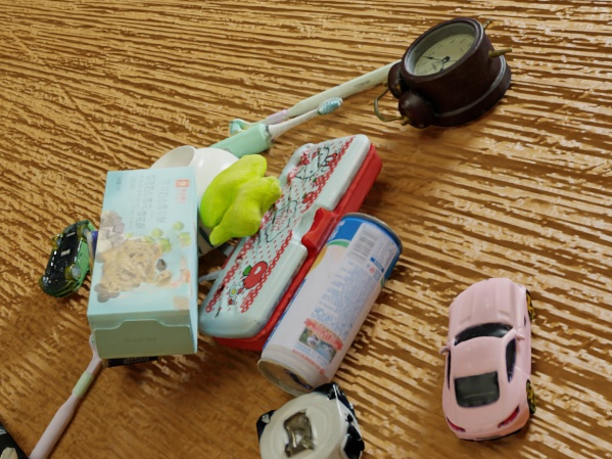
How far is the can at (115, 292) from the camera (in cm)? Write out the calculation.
Opposite edges: (94, 231), (127, 365)
Physical size across the view ~ 11.7 cm
Apparent size = sqrt((127 - 94)**2 + (365 - 231)**2) = 138 px
Focal length ~ 940 px
Distance from the camera = focal length * physical size / apparent size = 940 * 11.7 / 138 = 79.7 cm
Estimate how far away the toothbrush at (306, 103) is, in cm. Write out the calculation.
Opposite edges: (228, 130), (388, 73)
Physical size across the view ~ 16.3 cm
Apparent size = sqrt((388 - 228)**2 + (130 - 73)**2) = 170 px
Distance from the camera = focal length * physical size / apparent size = 940 * 16.3 / 170 = 90.1 cm
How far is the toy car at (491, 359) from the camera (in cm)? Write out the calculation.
Opposite edges: (485, 279), (488, 440)
Physical size across the view ~ 10.1 cm
Apparent size = sqrt((488 - 485)**2 + (440 - 279)**2) = 161 px
Distance from the camera = focal length * physical size / apparent size = 940 * 10.1 / 161 = 59.0 cm
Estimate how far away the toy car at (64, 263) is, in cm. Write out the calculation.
Opposite edges: (85, 219), (57, 297)
Physical size across the view ~ 8.3 cm
Apparent size = sqrt((85 - 57)**2 + (297 - 219)**2) = 83 px
Distance from the camera = focal length * physical size / apparent size = 940 * 8.3 / 83 = 94.0 cm
